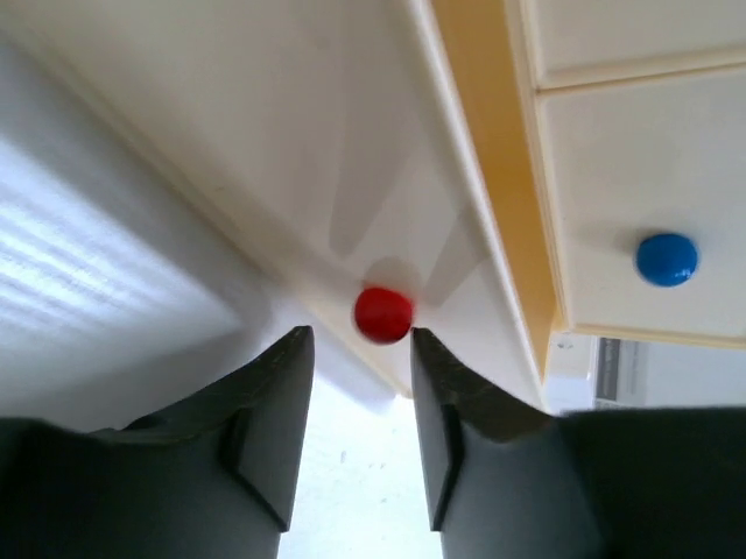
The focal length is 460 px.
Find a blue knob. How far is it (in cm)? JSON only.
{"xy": [667, 256], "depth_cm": 15.0}
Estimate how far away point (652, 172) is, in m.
0.13
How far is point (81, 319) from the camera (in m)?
0.10
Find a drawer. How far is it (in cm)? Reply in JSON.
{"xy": [646, 160], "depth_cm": 12.5}
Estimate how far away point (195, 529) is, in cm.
6.4
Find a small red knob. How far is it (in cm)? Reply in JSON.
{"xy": [385, 313], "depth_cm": 13.5}
